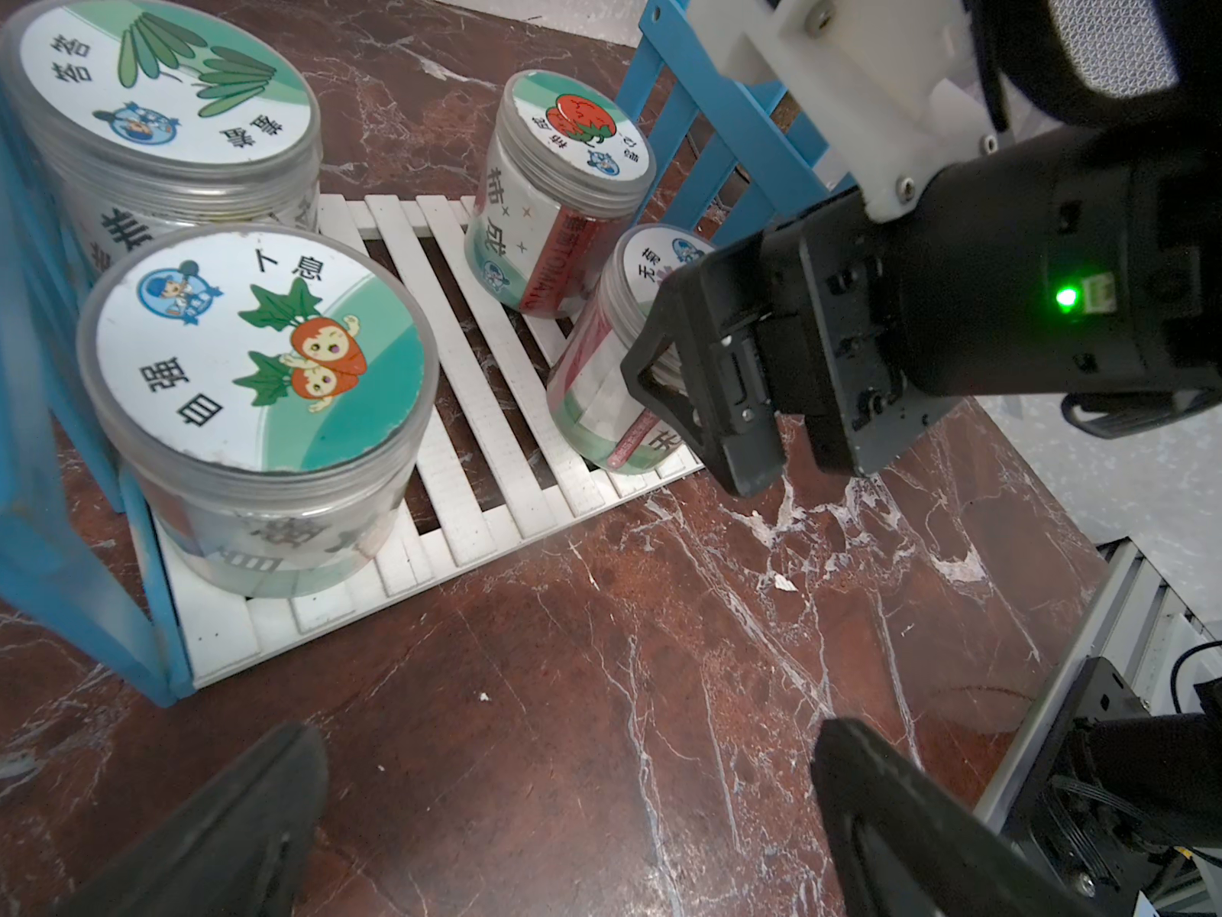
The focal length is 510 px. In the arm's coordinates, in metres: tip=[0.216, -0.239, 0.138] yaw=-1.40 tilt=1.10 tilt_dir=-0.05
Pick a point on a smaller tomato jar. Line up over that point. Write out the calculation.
Smaller tomato jar: at (567, 163)
Where the gripper would land: (431, 785)
Error right in the image: about 0.007 m
Error up in the image: about 0.225 m
Image right, in the arm's axes = (cos(yaw), sin(yaw)) = (cos(-1.40), sin(-1.40)) = (0.170, -0.985)
Image up, in the arm's axes = (-sin(yaw), cos(yaw)) = (0.985, 0.170)
Move = error right * image right + error up * image up = 0.007 * (0.170, -0.985) + 0.225 * (0.985, 0.170) = (0.223, 0.031) m
New position = tip + move = (0.216, -0.239) + (0.223, 0.031) = (0.439, -0.208) m
Distance to move = sqrt(0.223^2 + 0.031^2) = 0.225 m
Lined up before the move (within 0.02 m)? 0.225 >= 0.02, so no
